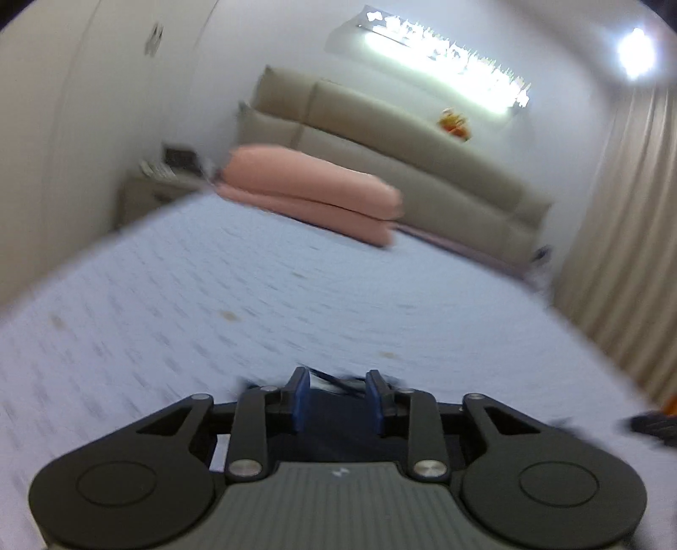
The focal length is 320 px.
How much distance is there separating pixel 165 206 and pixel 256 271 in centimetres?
112.9

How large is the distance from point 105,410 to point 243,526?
23.3 cm

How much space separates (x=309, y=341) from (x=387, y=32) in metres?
1.83

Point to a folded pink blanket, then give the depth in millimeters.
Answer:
(313, 190), 991 millimeters

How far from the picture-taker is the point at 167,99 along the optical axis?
1.32m

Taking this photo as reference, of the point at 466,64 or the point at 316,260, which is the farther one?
the point at 466,64

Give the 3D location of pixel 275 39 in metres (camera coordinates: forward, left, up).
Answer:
(1.317, 0.351, 1.455)

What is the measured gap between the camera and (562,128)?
157.0cm

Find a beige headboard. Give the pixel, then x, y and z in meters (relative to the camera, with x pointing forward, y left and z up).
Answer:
(402, 140), at (1.461, -0.329, 0.809)

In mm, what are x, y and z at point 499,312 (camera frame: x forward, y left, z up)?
(936, -524, -44)

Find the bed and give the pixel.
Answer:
[253,296]

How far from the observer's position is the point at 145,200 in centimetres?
129.4

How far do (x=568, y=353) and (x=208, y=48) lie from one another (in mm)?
2281

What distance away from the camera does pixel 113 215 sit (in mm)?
1291

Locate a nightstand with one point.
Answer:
[156,186]

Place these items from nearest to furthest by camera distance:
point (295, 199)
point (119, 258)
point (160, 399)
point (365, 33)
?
1. point (160, 399)
2. point (119, 258)
3. point (295, 199)
4. point (365, 33)

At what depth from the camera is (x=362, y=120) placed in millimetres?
1408

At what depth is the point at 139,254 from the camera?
430mm

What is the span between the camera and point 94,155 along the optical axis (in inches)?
37.11

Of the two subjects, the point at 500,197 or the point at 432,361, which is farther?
the point at 500,197

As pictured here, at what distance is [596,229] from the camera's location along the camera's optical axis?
1659mm
